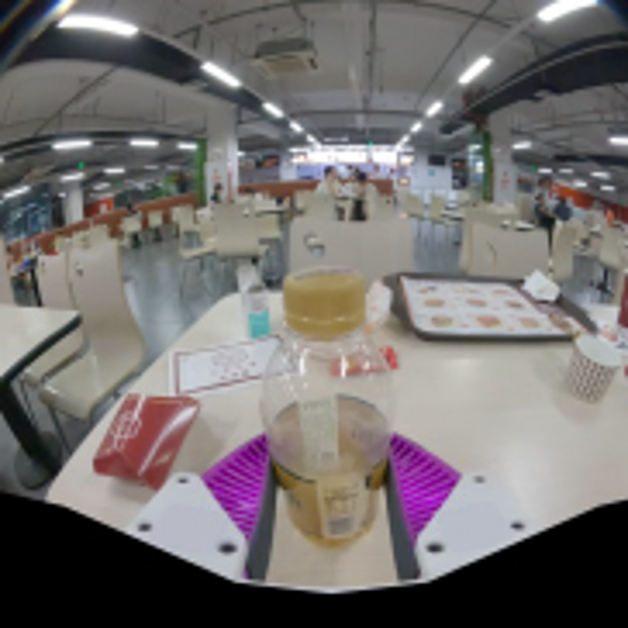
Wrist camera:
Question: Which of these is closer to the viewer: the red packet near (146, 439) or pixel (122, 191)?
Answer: red packet near (146, 439)

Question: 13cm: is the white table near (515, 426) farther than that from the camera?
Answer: yes

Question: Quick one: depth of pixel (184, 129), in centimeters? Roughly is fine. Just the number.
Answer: 598

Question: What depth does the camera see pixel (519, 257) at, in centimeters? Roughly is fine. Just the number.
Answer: 75

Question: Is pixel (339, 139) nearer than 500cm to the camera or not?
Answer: no

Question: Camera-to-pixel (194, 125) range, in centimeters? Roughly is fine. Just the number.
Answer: 594

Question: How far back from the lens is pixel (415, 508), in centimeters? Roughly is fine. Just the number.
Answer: 8

